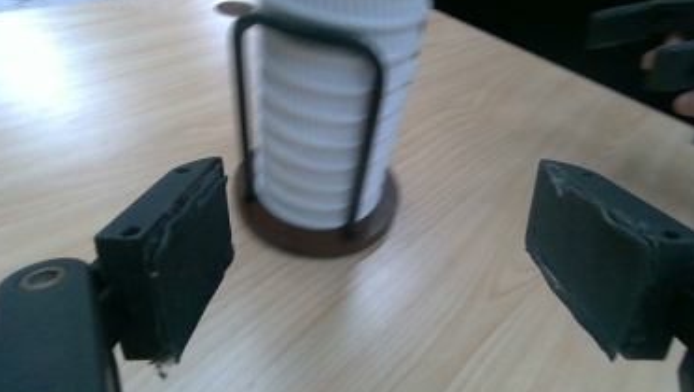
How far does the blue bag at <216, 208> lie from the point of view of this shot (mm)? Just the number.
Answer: No blue bag visible.
Give a pixel on the table, and its distance along the optical axis in mm.
Answer: <25, 68>, 329mm
